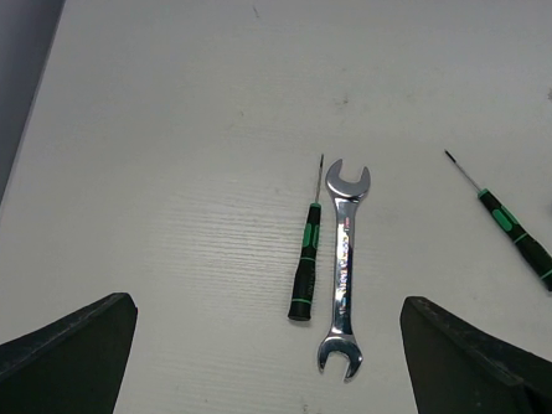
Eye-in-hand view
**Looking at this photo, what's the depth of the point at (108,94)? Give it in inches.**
About 18.0 in

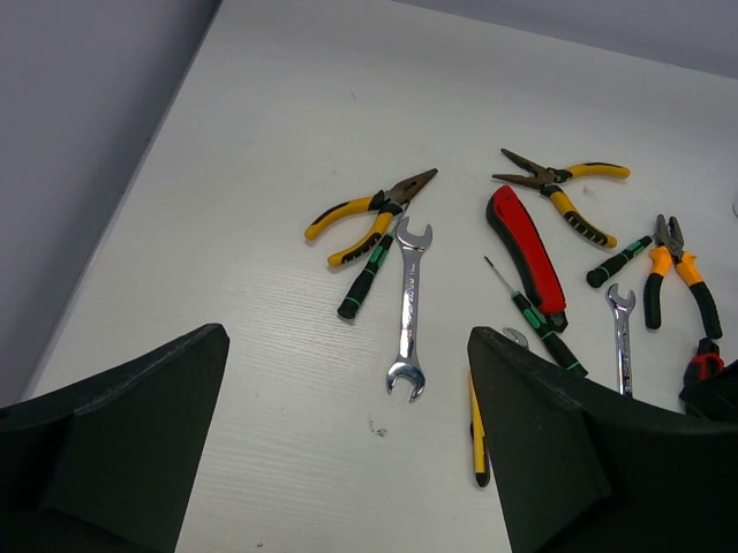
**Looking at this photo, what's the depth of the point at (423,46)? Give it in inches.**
About 22.5 in

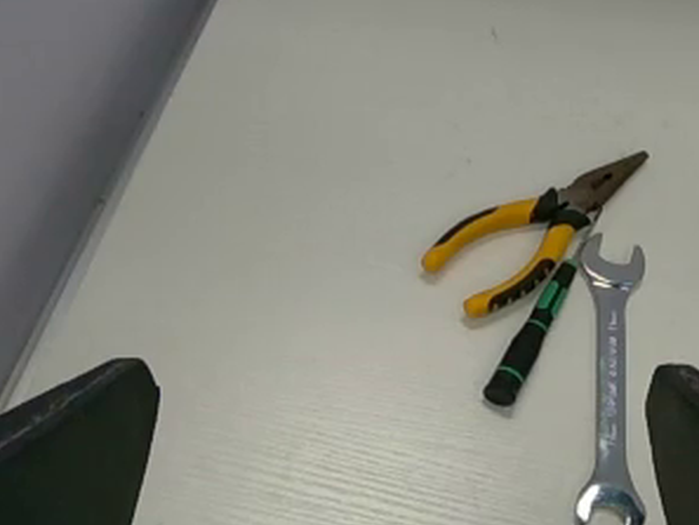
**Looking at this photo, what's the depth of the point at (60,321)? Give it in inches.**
About 19.9 in

